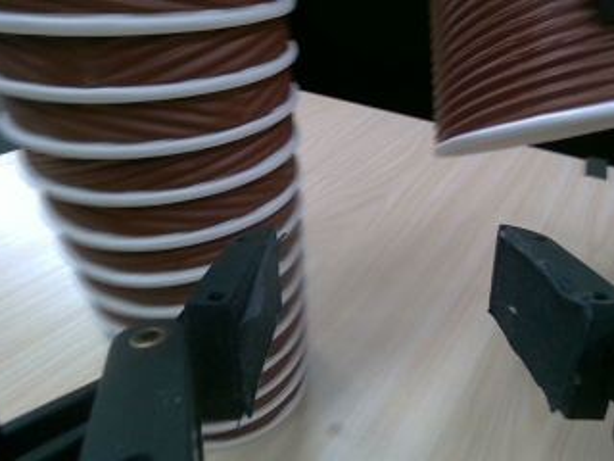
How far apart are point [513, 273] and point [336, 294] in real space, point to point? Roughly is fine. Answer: ~183 millimeters
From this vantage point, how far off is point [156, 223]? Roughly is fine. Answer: ~122 millimeters
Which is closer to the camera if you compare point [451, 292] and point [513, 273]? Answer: Point [513, 273]
